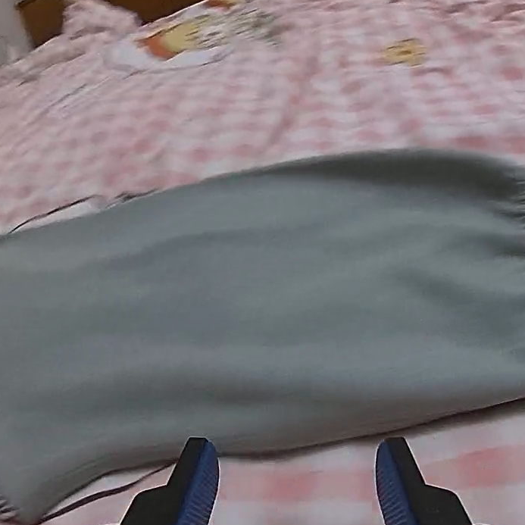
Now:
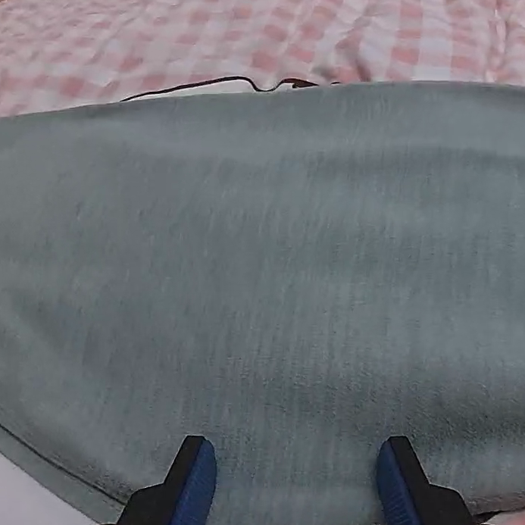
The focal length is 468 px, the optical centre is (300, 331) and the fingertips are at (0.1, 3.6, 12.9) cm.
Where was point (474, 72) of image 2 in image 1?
[251, 156]
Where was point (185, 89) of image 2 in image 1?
[54, 214]
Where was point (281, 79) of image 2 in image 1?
[117, 194]
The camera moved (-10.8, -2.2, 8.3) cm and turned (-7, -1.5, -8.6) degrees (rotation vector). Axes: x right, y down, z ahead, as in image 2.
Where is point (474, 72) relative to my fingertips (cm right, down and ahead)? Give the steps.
Match in image 1: (251, 156)
Lens distortion: too large to triangulate
Depth by eye: about 23.3 cm
Right of the camera: about 10.4 cm
Down from the camera: about -15.4 cm
From the fingertips = (right, down, depth) - fingertips = (10.4, -15.4, 23.3) - (0.1, 3.6, 12.9) = (10.3, -19.0, 10.4) cm
If I closed now, would that point be between the fingertips? no
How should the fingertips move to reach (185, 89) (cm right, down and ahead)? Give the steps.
Match in image 1: (54, 214)
Lens distortion: too large to triangulate
Depth by eye: about 26.3 cm
Right of the camera: about -7.3 cm
Down from the camera: about -15.4 cm
From the fingertips = (right, down, depth) - fingertips = (-7.3, -15.4, 26.3) - (0.1, 3.6, 12.9) = (-7.4, -19.0, 13.4) cm
If I closed now, would that point be between the fingertips? no
